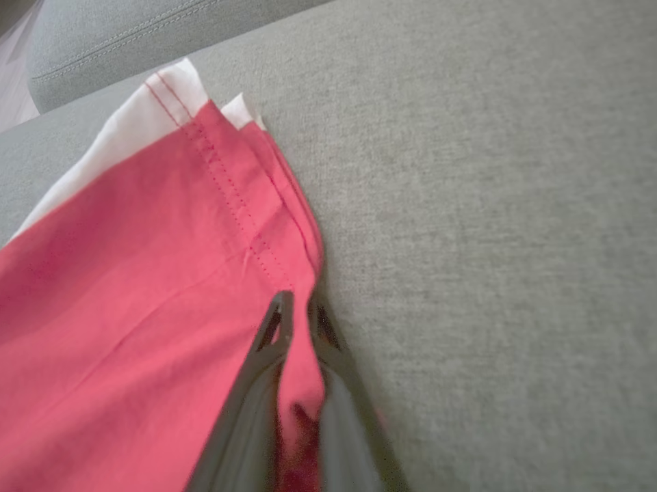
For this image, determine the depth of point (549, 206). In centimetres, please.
11.1 cm.

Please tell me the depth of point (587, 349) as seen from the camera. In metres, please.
0.092 m.

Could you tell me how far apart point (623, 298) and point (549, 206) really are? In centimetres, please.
3.3 cm.

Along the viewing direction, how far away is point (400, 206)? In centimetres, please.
12.4 cm.

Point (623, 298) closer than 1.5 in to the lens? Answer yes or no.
No.

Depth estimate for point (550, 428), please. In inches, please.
3.4 in.

